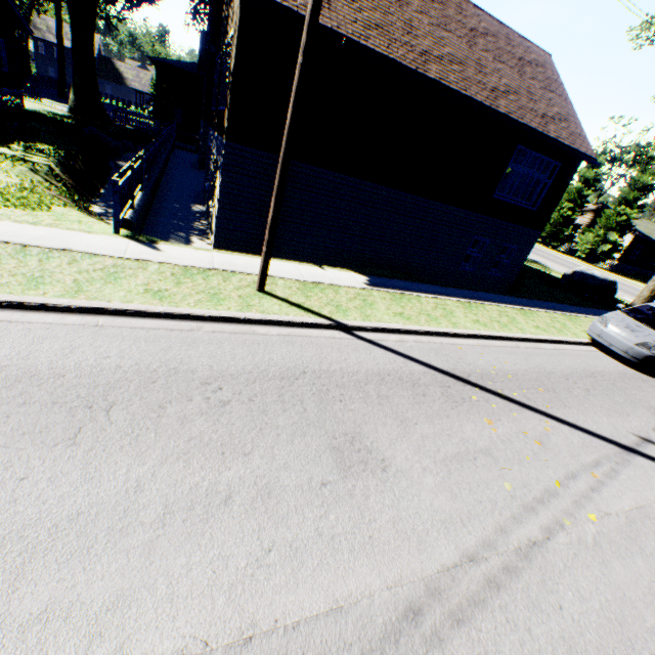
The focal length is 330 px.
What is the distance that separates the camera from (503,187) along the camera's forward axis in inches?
1916

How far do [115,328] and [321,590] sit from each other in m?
4.35

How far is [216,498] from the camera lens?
3.06 m

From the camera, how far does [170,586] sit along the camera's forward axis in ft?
7.92

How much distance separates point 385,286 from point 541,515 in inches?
270

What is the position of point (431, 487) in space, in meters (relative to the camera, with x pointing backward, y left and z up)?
(-3.86, -1.23, -1.89)

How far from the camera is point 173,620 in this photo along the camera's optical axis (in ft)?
7.42

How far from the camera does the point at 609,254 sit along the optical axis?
1435 inches

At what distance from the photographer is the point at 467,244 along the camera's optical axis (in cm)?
1512

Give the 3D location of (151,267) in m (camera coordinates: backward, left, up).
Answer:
(-6.62, 3.55, 1.21)

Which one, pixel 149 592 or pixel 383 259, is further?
pixel 383 259

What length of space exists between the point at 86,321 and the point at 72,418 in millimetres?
1952

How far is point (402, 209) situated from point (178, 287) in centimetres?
984

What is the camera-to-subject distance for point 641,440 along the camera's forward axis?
6.16 metres

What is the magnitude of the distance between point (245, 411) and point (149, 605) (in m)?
2.02

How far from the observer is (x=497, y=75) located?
13.1 metres

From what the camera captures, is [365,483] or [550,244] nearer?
[365,483]

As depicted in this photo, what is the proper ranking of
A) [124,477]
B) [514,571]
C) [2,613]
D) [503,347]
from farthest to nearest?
1. [503,347]
2. [514,571]
3. [124,477]
4. [2,613]

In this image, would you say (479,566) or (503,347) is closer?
(479,566)

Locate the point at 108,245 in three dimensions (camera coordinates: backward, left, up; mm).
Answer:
(-7008, 4676, 1763)

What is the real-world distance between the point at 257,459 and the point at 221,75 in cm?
1454

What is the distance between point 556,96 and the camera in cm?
1522

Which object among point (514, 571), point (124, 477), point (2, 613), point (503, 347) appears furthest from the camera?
point (503, 347)
